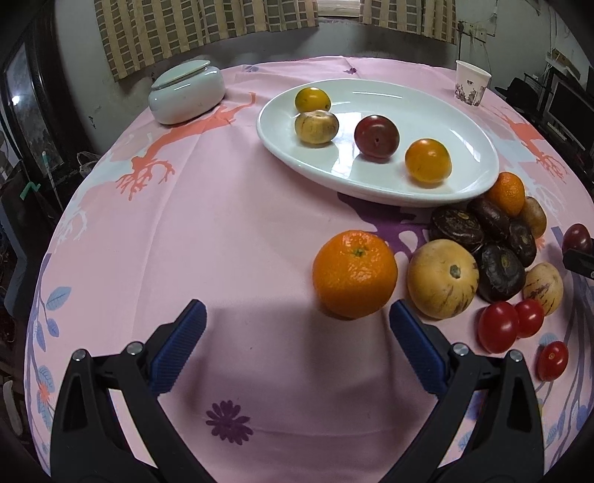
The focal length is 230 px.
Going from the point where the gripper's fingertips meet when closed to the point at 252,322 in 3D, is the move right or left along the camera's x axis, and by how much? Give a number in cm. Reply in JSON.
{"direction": "left", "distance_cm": 2.6}

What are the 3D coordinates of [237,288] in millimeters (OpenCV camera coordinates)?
(-38, 34, 138)

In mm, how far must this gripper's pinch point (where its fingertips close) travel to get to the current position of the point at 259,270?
31

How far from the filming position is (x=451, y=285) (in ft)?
0.322

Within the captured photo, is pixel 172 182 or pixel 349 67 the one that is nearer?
pixel 172 182

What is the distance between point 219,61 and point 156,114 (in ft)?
2.363

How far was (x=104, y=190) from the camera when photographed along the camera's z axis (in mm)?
219

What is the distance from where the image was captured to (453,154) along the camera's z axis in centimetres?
19.5

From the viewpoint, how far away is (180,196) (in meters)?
0.193

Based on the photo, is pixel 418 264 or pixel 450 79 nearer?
pixel 418 264

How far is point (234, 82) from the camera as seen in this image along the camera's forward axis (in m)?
0.375

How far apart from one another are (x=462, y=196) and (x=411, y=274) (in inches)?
2.61

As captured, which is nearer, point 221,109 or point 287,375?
point 287,375

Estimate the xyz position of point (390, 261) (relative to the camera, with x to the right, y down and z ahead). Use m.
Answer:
(0.048, 0.013, 0.109)

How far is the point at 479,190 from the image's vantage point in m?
0.122

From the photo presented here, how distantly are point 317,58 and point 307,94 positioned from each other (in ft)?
1.169

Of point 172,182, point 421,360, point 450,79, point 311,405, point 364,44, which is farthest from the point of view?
point 364,44

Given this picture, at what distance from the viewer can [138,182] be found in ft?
0.713

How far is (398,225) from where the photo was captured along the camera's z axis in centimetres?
15.5

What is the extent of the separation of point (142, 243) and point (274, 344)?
5.52 inches

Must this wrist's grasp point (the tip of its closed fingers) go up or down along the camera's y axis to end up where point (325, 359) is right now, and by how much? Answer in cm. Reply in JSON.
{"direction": "down", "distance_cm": 3.2}

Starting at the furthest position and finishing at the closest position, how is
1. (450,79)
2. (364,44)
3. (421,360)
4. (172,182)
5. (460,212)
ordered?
(364,44) → (450,79) → (172,182) → (460,212) → (421,360)

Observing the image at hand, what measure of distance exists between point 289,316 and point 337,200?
0.095 meters

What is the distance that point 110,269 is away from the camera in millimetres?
150

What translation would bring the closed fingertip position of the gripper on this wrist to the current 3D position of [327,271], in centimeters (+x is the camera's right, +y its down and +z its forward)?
(1.5, -1.8, -2.2)

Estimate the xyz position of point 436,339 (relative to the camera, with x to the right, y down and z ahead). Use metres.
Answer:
(0.056, 0.042, 0.072)

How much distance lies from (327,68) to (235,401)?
528 millimetres
